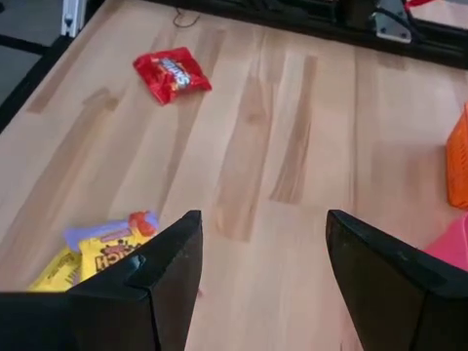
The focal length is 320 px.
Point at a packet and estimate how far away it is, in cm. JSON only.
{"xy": [168, 68], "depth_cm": 38.2}
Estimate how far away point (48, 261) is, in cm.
26.4
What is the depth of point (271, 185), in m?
0.325
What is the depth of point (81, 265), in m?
0.242
